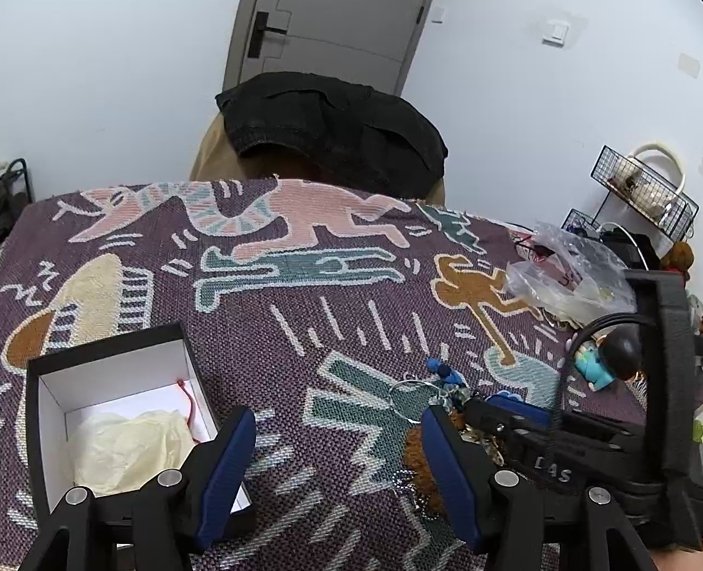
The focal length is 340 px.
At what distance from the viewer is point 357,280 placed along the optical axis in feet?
1.152

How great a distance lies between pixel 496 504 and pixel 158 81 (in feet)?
5.536

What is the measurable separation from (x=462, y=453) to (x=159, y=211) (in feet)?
1.341

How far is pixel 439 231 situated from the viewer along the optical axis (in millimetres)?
507

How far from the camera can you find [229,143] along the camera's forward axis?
0.537 metres

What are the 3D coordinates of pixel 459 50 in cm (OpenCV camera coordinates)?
(47.2, -103.2, 116.1)

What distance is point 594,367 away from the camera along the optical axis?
32.3cm

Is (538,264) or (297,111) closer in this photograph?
(538,264)

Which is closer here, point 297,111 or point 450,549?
point 450,549

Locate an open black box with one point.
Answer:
(41, 436)

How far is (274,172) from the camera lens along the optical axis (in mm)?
592

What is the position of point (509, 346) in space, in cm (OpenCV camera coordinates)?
(17.4, 6.3, 33.9)

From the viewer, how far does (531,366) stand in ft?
1.058

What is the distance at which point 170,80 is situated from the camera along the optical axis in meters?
1.149

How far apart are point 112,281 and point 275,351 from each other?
173mm

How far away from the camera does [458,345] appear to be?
1.040 ft

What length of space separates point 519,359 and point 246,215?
355mm

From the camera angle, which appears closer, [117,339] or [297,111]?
[117,339]

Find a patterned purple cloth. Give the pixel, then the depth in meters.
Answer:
(333, 281), 0.340 meters
